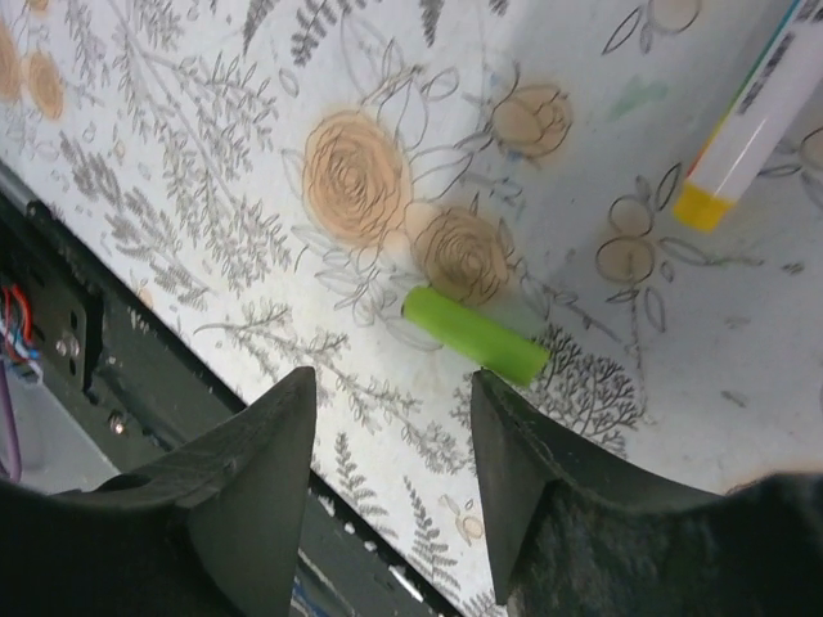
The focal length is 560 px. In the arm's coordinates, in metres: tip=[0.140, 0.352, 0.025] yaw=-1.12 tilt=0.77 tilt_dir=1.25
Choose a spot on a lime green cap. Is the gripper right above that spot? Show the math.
Lime green cap: at (513, 356)
Where the gripper would land: (438, 349)
Gap right in the image: about 0.027 m
Gap up in the image: about 0.008 m
Image right, in the arm's axes = (cos(yaw), sin(yaw)) = (cos(-1.12), sin(-1.12)) = (0.436, -0.900)
Image up, in the arm's axes = (-sin(yaw), cos(yaw)) = (0.900, 0.436)
Move = gap right * image right + gap up * image up = 0.027 * (0.436, -0.900) + 0.008 * (0.900, 0.436) = (0.019, -0.021) m
Goal = tip + move = (0.140, 0.352) + (0.019, -0.021) = (0.159, 0.331) m
Length of the move = sqrt(0.019^2 + (-0.021)^2) = 0.028 m
Lined up (within 0.02 m)? 0.028 >= 0.02, so no
